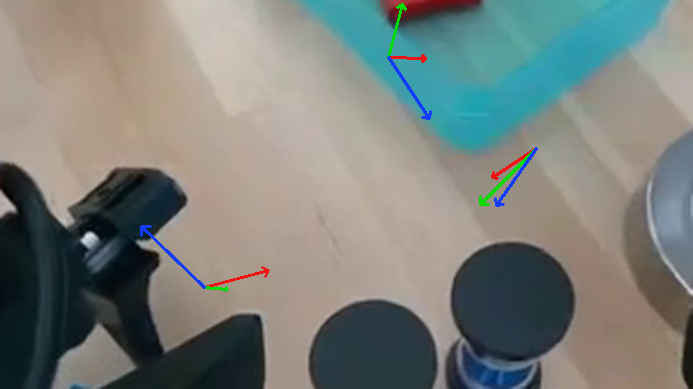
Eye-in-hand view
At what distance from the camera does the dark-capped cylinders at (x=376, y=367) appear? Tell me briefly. About 267 millimeters.
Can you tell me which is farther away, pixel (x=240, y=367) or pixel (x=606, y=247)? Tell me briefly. Pixel (x=606, y=247).
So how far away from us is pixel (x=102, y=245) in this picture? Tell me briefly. Roughly 323 millimeters.
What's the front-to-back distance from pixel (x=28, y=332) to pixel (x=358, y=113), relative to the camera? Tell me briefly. About 182 millimeters further away.
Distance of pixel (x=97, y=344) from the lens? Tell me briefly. Around 390 millimeters.
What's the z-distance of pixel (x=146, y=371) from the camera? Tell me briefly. Looks like 87 millimeters.
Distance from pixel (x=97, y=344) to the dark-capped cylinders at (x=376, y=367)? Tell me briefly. They're about 184 millimeters apart.
